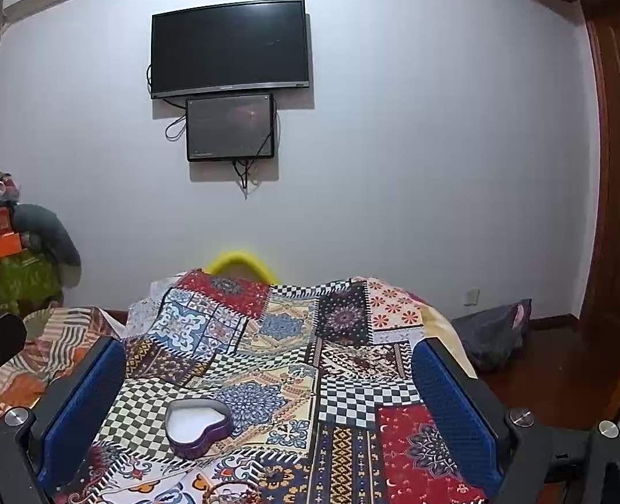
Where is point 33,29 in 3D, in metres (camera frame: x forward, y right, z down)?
(1.302, -1.582, -1.332)

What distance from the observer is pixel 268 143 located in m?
1.497

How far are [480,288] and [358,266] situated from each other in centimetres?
72.2

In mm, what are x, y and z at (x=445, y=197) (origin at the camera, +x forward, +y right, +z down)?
(1655, 674, -261)

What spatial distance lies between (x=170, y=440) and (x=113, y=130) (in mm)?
1604

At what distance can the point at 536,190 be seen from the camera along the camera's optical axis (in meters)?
1.655

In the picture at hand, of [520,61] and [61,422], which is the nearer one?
[61,422]

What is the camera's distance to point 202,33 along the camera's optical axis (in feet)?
4.445

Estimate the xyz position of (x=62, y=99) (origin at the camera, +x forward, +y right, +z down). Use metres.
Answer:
(1.439, -1.302, -0.825)

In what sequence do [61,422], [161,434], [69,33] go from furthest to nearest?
1. [69,33]
2. [161,434]
3. [61,422]

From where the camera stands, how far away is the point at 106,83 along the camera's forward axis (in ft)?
4.733

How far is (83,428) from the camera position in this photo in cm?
7.3

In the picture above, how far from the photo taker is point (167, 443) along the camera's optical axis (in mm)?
435

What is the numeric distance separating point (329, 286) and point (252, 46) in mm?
1108

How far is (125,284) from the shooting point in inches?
67.35

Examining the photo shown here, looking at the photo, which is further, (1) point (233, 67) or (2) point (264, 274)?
(2) point (264, 274)

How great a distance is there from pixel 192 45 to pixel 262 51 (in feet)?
1.076

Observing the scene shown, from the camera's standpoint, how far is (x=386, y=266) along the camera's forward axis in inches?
68.40

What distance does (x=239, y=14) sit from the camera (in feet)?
4.402

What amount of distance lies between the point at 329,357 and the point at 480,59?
1658 mm

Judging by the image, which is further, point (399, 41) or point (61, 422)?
point (399, 41)

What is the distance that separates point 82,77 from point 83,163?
0.476m

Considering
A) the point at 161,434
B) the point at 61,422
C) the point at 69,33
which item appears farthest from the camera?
the point at 69,33
